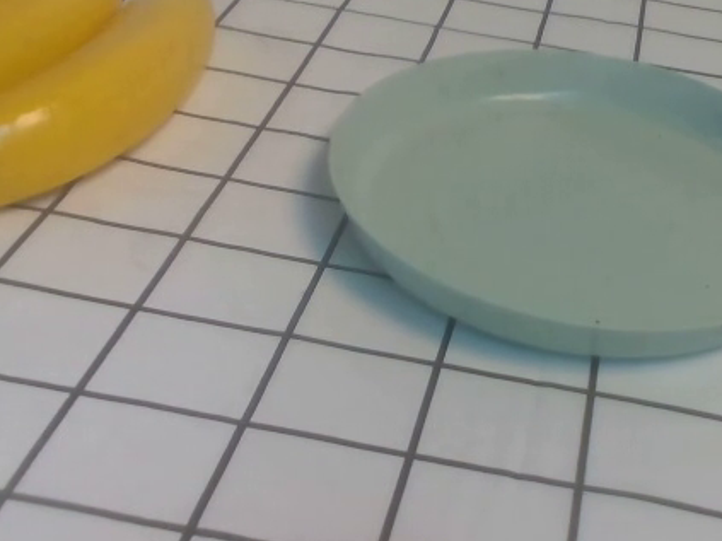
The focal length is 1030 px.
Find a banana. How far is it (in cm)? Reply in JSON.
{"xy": [48, 130], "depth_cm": 35.8}
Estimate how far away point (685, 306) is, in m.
0.365
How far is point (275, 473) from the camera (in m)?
0.296
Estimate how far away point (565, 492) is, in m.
0.300
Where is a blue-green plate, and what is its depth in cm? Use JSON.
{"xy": [570, 202], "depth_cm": 40.6}
